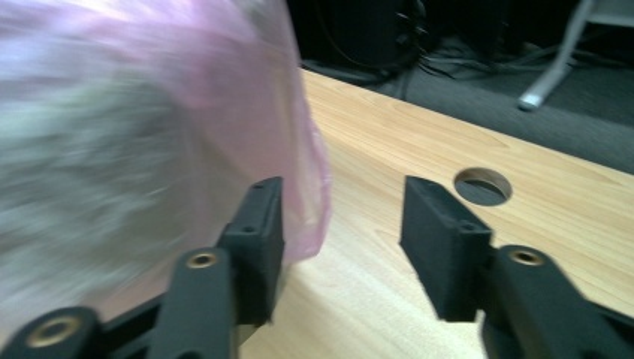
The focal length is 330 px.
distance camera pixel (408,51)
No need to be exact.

I'd estimate 1.68 metres.

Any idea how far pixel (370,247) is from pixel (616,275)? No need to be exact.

My estimate is 0.17 metres.

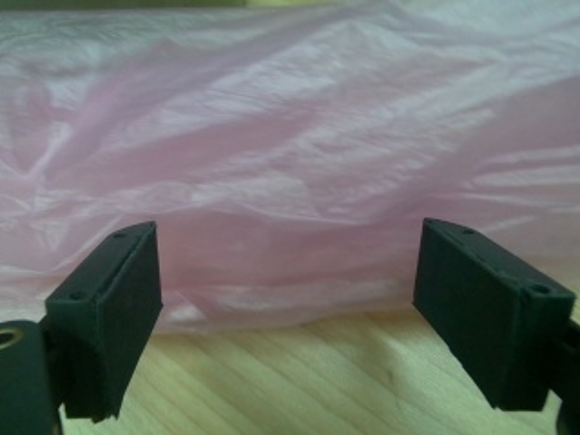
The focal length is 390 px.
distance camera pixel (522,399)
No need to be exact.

I'd estimate 0.07 metres.

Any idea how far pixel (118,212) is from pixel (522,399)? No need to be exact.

My estimate is 0.09 metres.

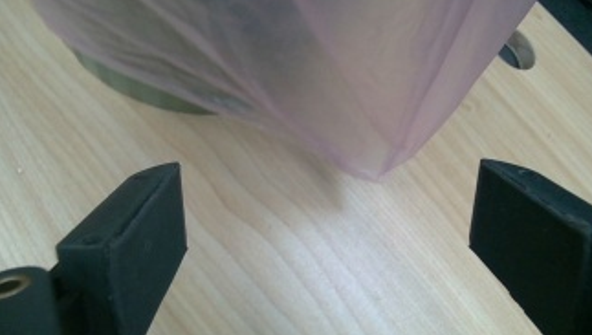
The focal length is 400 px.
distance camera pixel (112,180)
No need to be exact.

I'd estimate 0.19 metres.

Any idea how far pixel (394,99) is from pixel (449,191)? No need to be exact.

My estimate is 0.13 metres.

